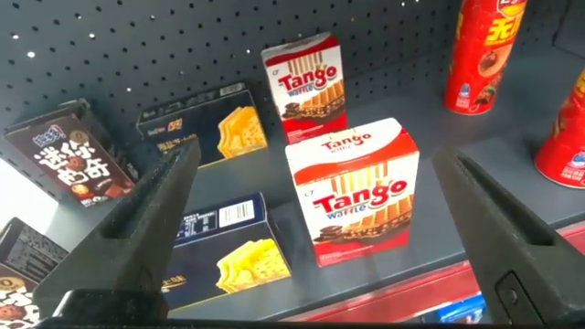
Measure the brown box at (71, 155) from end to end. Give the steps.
Actual span ~ 14.1 cm
Edges: (43, 116), (105, 201)
Span in the image = sqrt((105 - 43)**2 + (201 - 116)**2) = 105 px
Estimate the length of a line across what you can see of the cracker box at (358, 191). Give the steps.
Actual span ~ 9.6 cm
Edges: (301, 207), (415, 176)
Span in the image = sqrt((415 - 301)**2 + (207 - 176)**2) = 118 px
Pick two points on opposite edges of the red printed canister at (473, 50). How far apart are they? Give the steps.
Actual span ~ 6.6 cm
Edges: (454, 45), (506, 61)
Span in the image = sqrt((506 - 454)**2 + (61 - 45)**2) = 54 px
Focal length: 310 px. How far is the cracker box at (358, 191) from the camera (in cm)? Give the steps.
Distance = focal length * actual span / span in the image = 310 * 9.6 / 118 = 25.2 cm
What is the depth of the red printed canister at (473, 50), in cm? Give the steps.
Distance = focal length * actual span / span in the image = 310 * 6.6 / 54 = 37.9 cm
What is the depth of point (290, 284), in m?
0.320
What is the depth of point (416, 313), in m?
0.310
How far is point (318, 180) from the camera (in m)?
0.227
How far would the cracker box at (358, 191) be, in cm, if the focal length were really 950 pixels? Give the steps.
Distance = focal length * actual span / span in the image = 950 * 9.6 / 118 = 77.3 cm
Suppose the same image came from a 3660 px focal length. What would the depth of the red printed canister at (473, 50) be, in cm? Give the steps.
Distance = focal length * actual span / span in the image = 3660 * 6.6 / 54 = 447.3 cm
